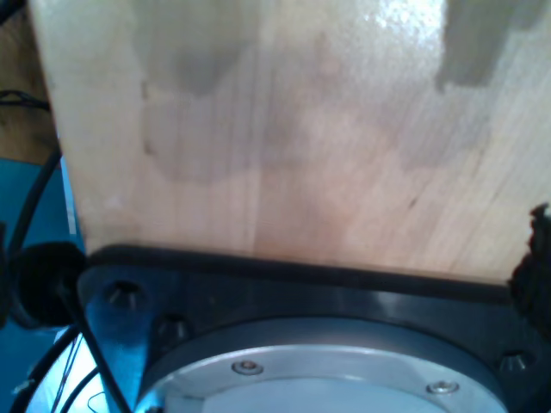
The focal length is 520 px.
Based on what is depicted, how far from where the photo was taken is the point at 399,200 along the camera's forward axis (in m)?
0.122

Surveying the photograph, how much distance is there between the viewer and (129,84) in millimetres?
105

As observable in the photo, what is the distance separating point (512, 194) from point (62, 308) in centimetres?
12.2

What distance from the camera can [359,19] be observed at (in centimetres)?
9.3

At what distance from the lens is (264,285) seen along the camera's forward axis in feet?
0.450

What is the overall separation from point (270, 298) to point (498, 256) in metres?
0.059

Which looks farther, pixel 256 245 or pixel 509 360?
pixel 509 360

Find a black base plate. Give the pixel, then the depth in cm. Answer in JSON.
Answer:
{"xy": [284, 284], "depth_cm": 13.7}

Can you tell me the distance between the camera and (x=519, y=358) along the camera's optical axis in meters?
0.155

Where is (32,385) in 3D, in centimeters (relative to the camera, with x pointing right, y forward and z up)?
(-9.8, 21.4, -7.1)

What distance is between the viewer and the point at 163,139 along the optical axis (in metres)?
0.113

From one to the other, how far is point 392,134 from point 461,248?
40mm

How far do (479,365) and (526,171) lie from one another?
0.061m

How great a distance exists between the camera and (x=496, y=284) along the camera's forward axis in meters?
0.141

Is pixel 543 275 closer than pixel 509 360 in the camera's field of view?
Yes

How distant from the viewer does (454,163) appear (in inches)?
4.47

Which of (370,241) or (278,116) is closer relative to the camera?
(278,116)

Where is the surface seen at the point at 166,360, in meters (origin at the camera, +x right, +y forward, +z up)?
(-0.029, 0.145, -0.041)
